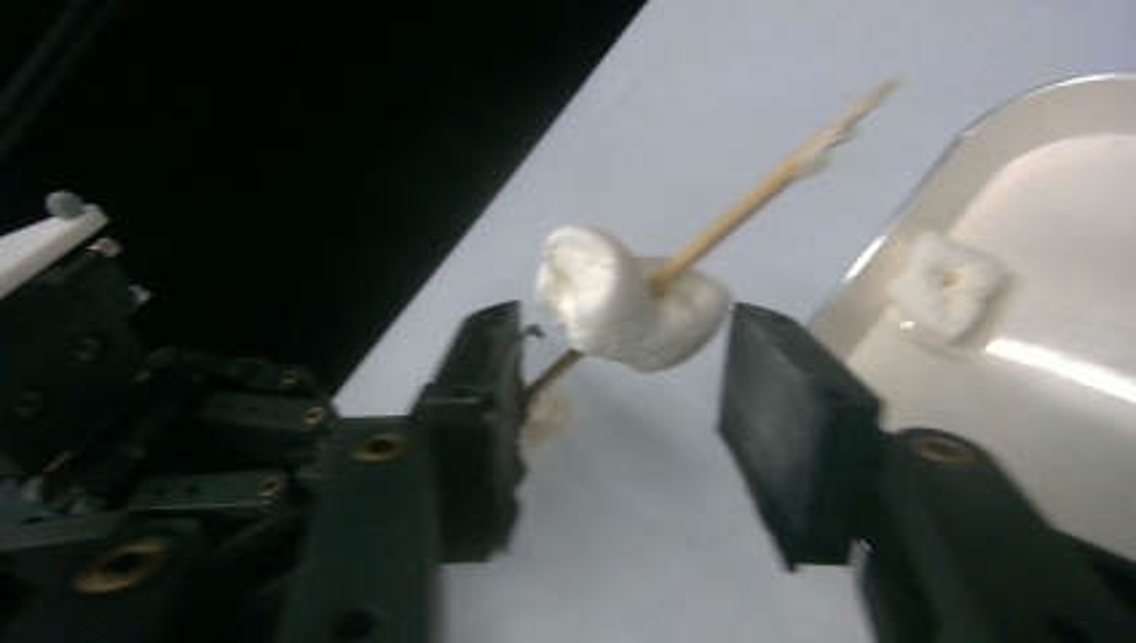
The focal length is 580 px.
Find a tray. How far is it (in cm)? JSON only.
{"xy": [1027, 191], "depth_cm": 18.1}
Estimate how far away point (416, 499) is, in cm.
6.1
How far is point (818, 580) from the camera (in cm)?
16.7
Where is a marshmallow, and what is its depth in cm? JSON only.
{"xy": [952, 279], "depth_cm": 16.8}
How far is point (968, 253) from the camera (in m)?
0.170
